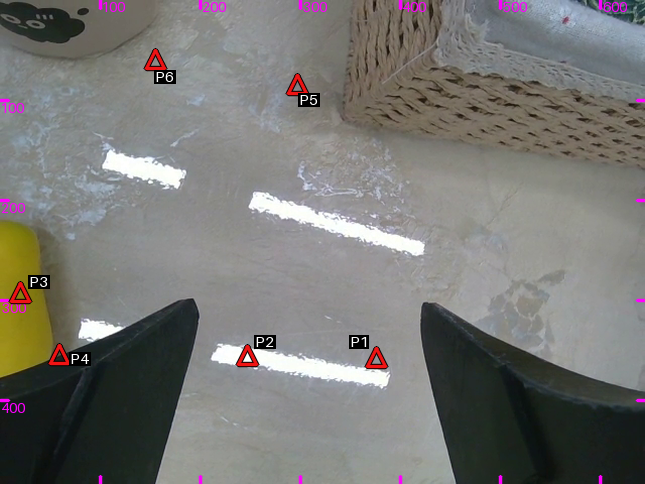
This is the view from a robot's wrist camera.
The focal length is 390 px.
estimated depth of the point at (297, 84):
29.0 centimeters
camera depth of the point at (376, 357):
32.0 centimeters
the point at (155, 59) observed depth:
26.1 centimeters
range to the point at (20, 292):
21.3 centimeters
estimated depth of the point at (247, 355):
28.9 centimeters
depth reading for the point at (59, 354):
25.2 centimeters
